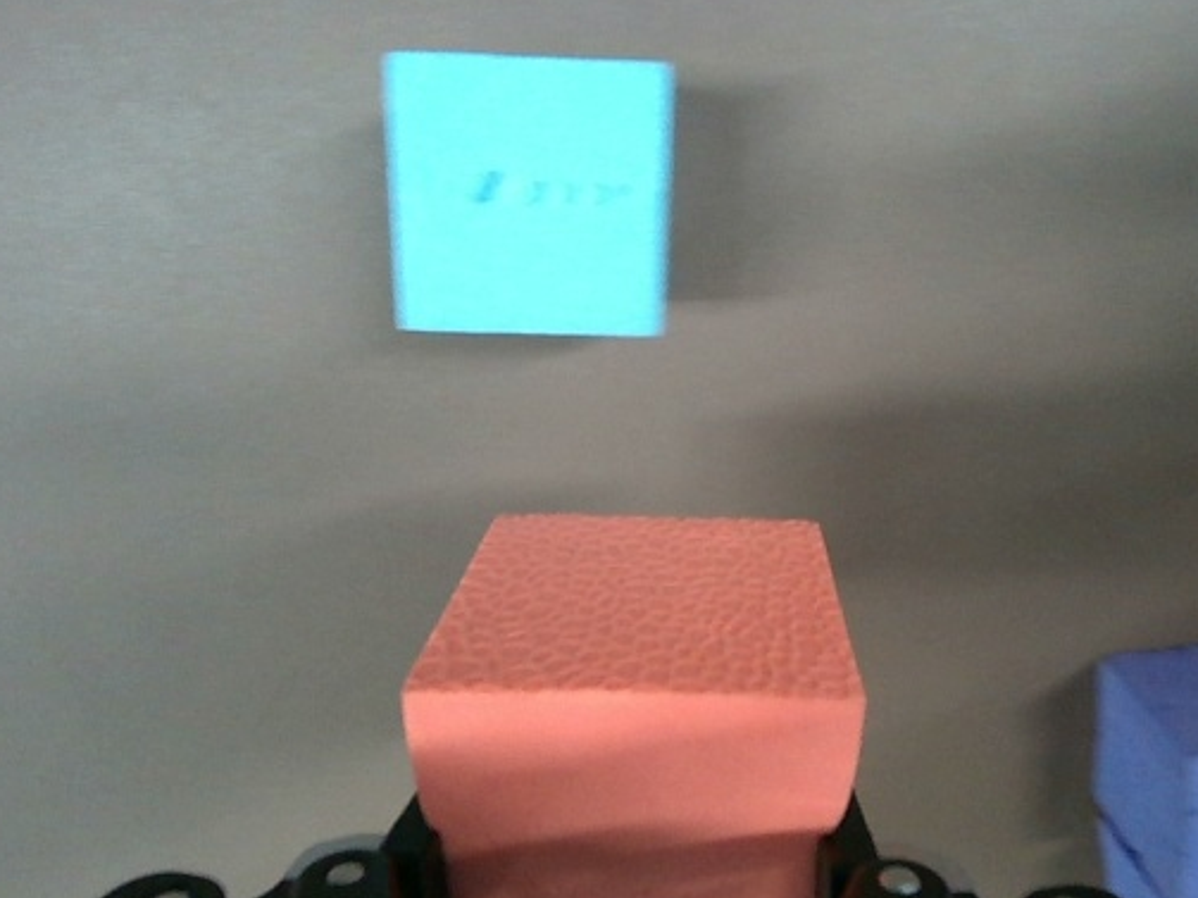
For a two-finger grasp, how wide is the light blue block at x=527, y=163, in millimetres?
61 millimetres

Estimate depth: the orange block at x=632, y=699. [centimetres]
11.5 centimetres

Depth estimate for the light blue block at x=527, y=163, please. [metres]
0.201 metres

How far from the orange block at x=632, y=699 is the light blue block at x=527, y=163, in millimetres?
132 millimetres

